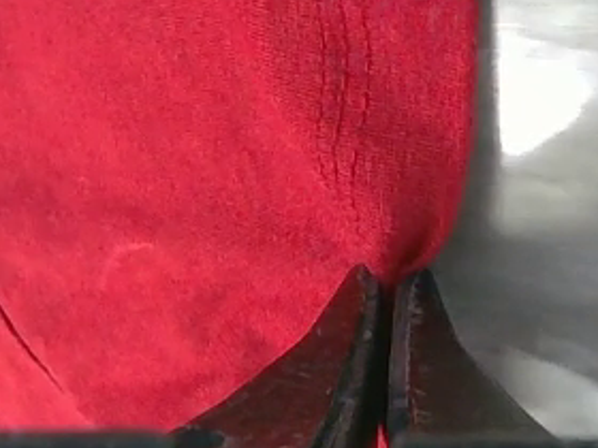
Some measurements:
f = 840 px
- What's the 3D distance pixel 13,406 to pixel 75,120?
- 14.1cm
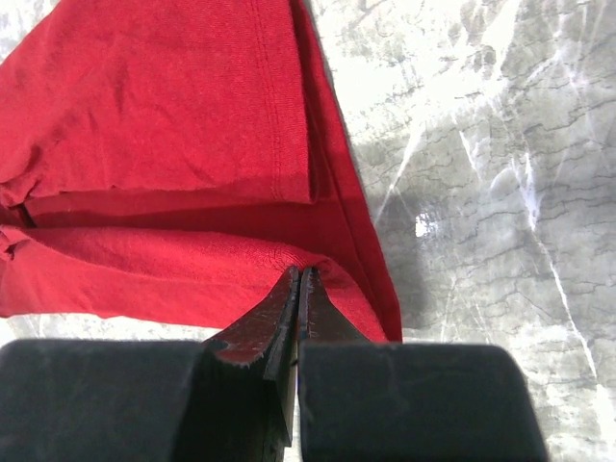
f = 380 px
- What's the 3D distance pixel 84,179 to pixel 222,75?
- 17.5cm
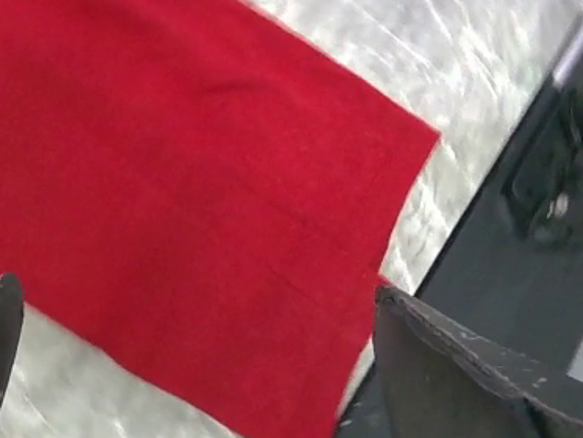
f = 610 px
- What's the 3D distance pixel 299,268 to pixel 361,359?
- 6.7cm
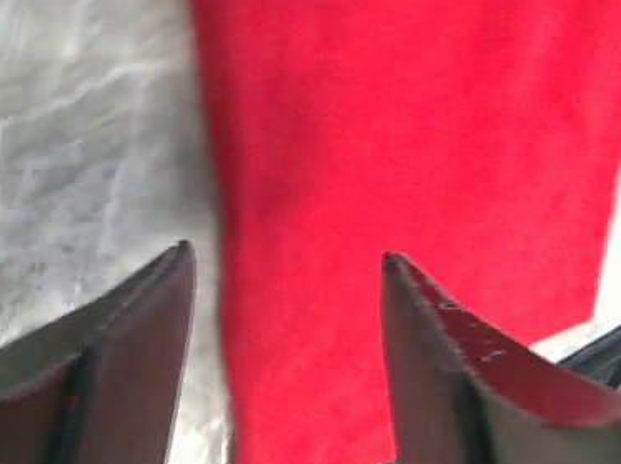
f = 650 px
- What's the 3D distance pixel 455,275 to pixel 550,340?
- 15.2cm
